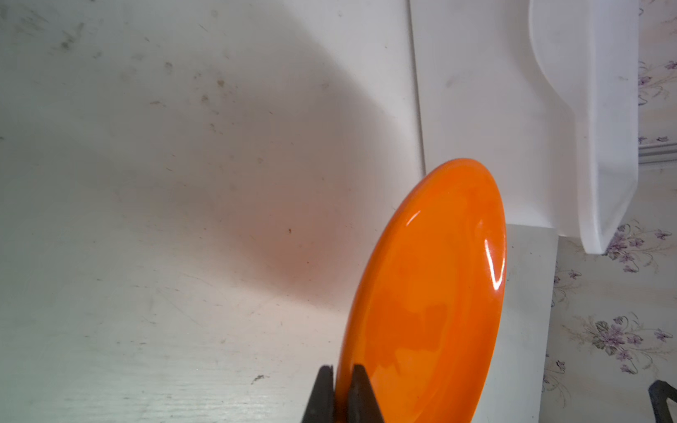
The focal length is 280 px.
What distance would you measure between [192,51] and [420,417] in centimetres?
22.4

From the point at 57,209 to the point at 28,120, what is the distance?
36mm

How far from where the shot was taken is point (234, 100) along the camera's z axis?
0.582 feet

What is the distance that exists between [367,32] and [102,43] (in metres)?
0.20

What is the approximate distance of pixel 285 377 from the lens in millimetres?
198

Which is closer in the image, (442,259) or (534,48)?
(442,259)

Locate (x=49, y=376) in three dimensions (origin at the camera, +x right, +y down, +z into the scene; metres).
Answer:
(-0.129, 0.069, 0.124)

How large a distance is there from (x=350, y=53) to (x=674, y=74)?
2.322 ft

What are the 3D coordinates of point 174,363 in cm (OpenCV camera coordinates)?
(-9.1, 8.0, 15.5)

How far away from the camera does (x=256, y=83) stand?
187mm

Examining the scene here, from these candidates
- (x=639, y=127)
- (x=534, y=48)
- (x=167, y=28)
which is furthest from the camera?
(x=639, y=127)

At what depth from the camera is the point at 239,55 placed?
0.18 m

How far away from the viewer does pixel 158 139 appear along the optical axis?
0.15 m

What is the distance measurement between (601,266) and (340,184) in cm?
80.8

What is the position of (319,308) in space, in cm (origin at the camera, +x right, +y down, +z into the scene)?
(-1.4, 7.2, 21.8)

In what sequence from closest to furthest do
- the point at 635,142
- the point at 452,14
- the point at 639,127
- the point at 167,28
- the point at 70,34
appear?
the point at 70,34
the point at 167,28
the point at 452,14
the point at 635,142
the point at 639,127

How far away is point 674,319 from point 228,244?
0.90 meters

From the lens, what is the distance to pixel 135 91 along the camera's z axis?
14.5 centimetres

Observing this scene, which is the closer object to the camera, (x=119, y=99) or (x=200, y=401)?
(x=119, y=99)

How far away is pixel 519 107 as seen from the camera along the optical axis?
21.0 centimetres

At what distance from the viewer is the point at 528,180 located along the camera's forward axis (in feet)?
0.70

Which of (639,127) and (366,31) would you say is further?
(639,127)

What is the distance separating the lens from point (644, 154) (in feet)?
2.22
